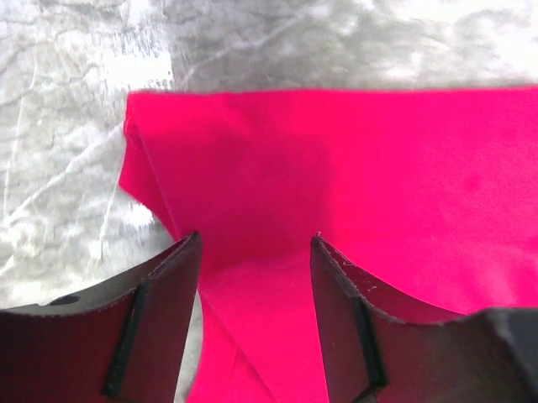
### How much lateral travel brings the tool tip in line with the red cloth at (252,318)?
Left 0.2 centimetres.

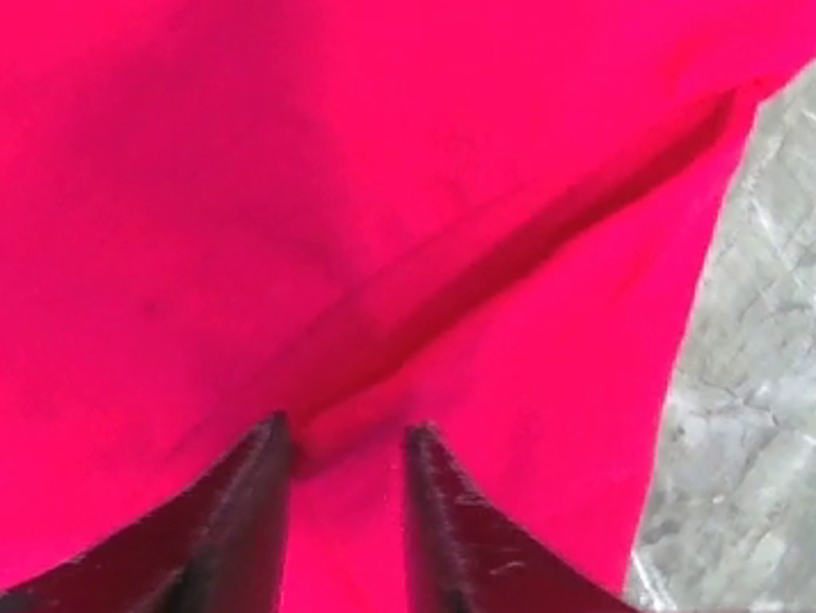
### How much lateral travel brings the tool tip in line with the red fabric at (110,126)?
Left 3.5 centimetres.

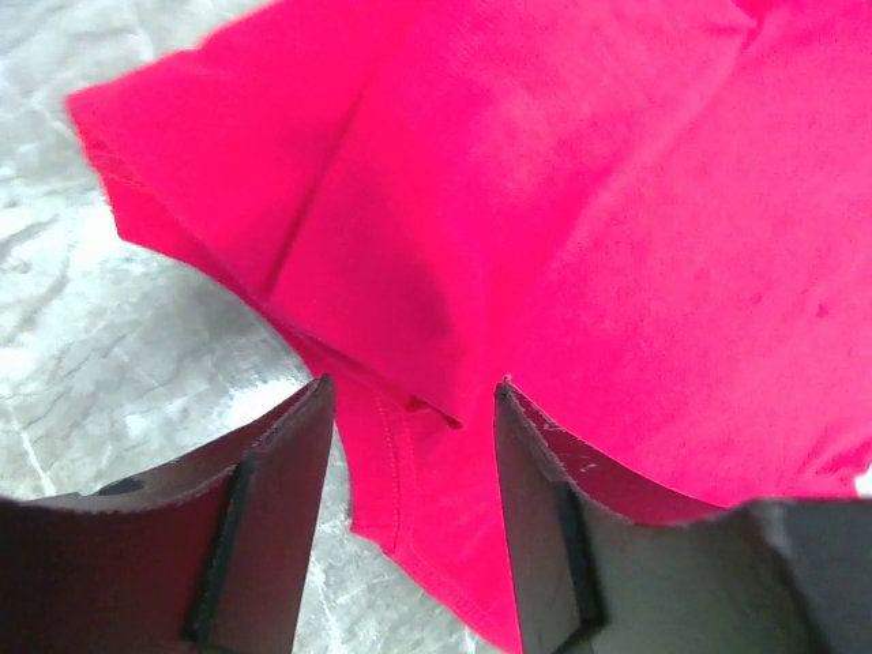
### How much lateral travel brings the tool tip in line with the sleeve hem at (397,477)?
Left 1.0 centimetres.

